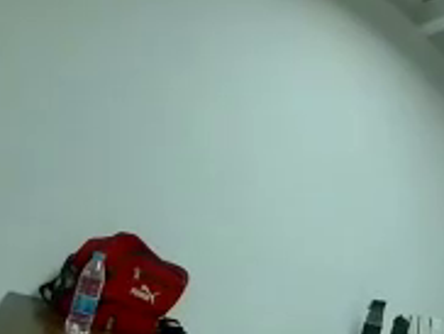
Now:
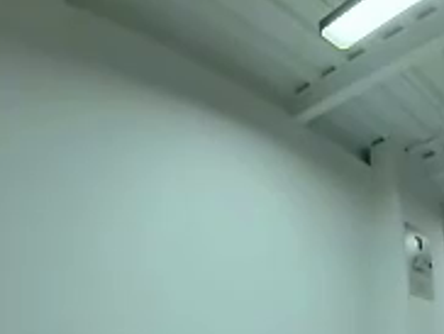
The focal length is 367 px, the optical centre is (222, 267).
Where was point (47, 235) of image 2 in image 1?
[138, 97]
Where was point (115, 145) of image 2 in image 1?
[223, 15]
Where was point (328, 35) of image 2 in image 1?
out of view
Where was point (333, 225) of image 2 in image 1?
[440, 153]
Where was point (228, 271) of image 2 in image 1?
[324, 174]
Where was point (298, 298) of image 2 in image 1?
[391, 221]
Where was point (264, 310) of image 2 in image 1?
[354, 225]
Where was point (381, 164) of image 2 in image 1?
out of view
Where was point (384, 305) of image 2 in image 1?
out of view
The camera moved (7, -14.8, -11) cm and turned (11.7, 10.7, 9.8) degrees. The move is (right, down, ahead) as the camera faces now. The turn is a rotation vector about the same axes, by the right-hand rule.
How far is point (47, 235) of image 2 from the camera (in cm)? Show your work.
In image 1: (138, 97)
Lens distortion: too large to triangulate
Estimated depth ≈ 134.0 cm
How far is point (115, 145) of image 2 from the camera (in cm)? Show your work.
In image 1: (223, 15)
Lens distortion: too large to triangulate
Estimated depth ≈ 157.1 cm
